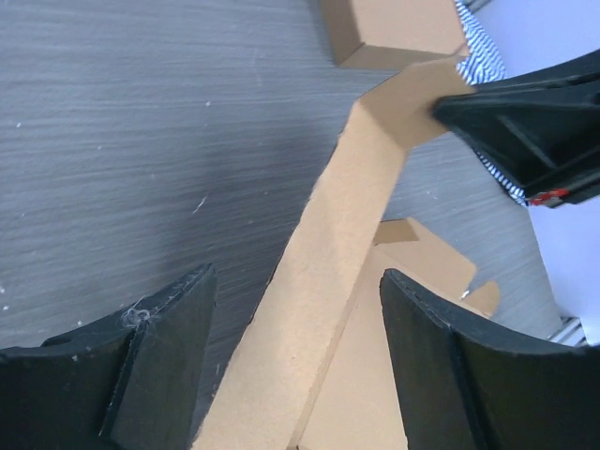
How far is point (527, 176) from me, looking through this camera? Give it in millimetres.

230 millimetres

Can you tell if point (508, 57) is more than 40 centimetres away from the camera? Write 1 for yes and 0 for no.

1

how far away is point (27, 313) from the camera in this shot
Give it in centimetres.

30.7 centimetres

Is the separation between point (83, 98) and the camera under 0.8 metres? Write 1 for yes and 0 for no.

1

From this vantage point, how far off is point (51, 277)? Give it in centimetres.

32.0 centimetres

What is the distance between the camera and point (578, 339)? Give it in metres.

0.761 metres

